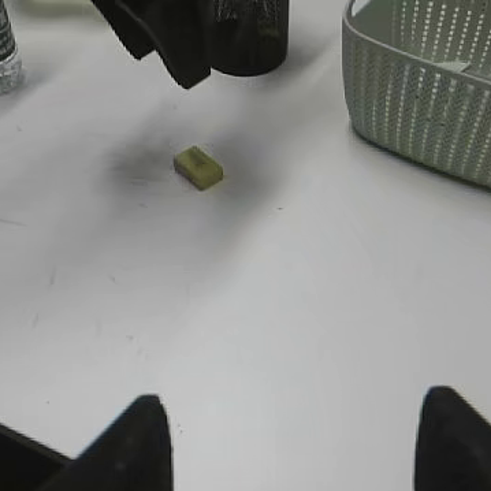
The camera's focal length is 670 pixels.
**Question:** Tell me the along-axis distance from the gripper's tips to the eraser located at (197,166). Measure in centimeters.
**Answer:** Roughly 38 cm ahead of the tips.

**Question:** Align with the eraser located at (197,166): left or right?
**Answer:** Looks like left.

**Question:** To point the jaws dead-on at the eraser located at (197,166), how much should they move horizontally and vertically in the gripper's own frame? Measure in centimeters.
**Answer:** It's 6 cm left and 4 cm down.

